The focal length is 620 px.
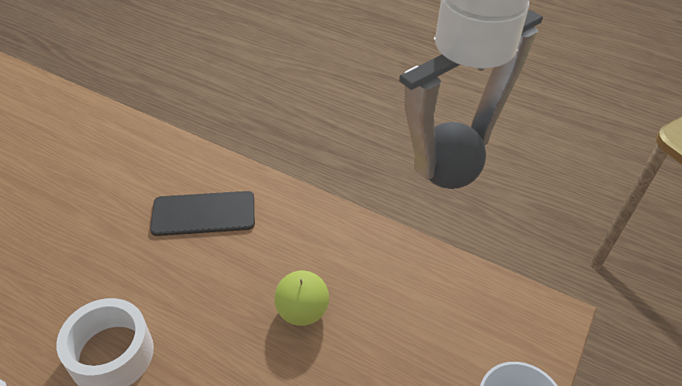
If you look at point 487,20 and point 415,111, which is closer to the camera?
point 487,20

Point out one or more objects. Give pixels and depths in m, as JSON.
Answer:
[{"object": "ball", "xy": [458, 155], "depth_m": 0.497}, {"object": "phone", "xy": [203, 213], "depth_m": 0.887}]

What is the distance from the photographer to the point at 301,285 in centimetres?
74.6

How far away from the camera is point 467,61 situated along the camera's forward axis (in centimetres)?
42.0

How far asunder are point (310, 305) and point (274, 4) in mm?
1889

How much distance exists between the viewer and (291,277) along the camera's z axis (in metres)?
0.76

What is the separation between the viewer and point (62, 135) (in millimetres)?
997

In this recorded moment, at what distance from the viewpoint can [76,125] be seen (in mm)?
1013

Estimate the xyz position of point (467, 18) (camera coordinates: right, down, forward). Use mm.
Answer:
(81, -112, 398)

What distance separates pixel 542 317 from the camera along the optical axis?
798mm

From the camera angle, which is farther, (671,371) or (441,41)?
(671,371)

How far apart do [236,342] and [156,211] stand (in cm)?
24.4

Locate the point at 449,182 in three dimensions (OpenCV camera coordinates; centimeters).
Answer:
(9.0, -0.8, 51.0)

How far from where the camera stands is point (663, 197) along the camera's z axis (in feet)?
5.85

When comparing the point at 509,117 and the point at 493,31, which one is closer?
the point at 493,31

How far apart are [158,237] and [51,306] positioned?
16.1 cm

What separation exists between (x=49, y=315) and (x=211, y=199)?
262 millimetres

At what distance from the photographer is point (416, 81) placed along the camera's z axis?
412 mm
